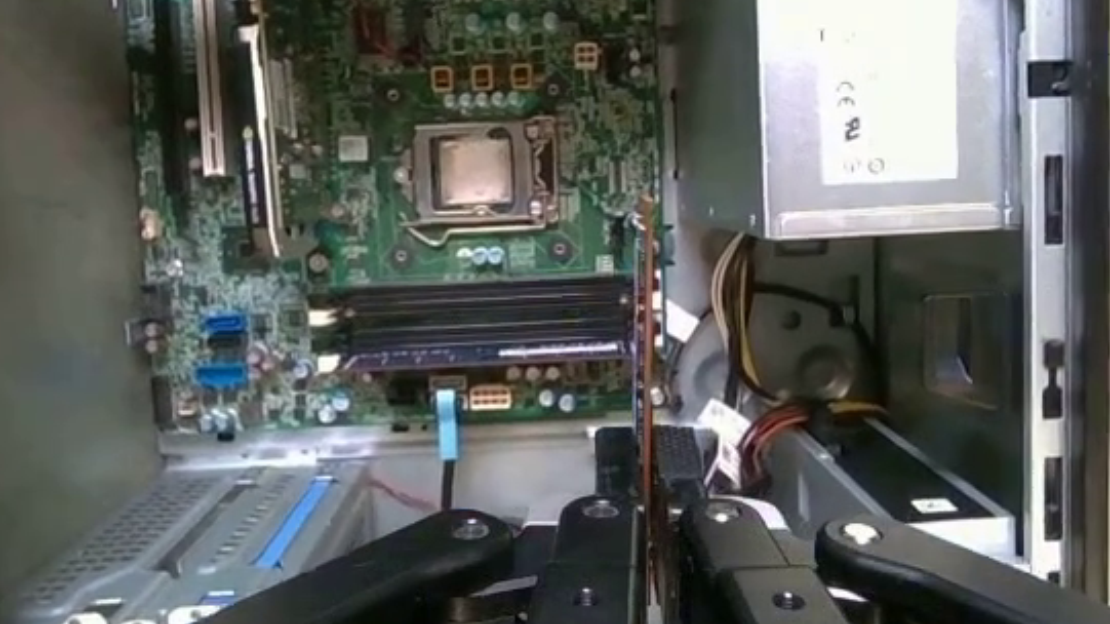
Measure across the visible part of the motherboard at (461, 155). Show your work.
Real span ≈ 24.4 cm
Endpoints: (137, 164), (658, 150)
Span in the image = √((658 − 137)² + (164 − 150)²) = 521 px
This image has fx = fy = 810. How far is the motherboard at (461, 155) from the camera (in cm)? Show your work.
Distance from the camera = focal length × real span ÷ span in the image = 810 × 24.4 ÷ 521 = 37.9 cm
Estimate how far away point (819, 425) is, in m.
0.339
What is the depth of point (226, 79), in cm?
36.4
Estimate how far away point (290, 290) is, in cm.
38.3
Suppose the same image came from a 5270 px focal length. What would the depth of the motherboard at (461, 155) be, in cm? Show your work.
Distance from the camera = focal length × real span ÷ span in the image = 5270 × 24.4 ÷ 521 = 246.8 cm
